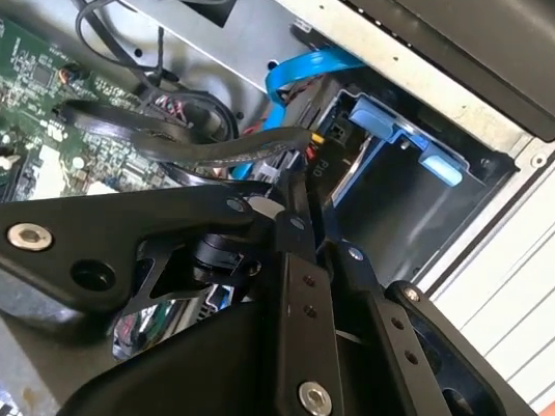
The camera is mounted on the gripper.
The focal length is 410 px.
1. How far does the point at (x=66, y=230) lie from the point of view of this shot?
7.7 centimetres
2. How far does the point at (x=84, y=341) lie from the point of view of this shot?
6.9 centimetres
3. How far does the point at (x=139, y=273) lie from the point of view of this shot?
9.3 centimetres
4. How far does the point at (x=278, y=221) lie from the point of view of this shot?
12.0 centimetres
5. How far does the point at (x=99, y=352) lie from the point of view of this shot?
6.9 centimetres
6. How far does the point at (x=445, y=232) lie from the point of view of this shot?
16.6 centimetres
